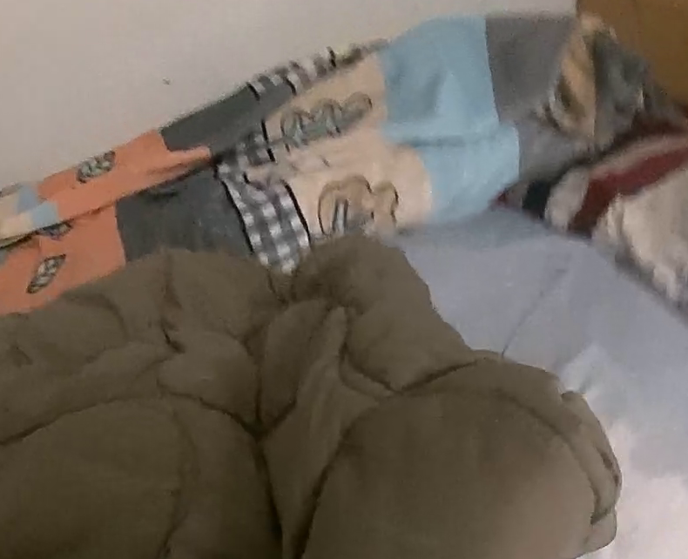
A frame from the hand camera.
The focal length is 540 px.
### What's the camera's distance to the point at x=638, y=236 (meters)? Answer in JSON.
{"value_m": 0.535}

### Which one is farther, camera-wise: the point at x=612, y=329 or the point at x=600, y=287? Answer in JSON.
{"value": "point at x=600, y=287"}

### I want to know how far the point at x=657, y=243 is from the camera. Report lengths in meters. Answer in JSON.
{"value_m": 0.520}

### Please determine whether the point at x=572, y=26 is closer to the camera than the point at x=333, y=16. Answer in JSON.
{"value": true}

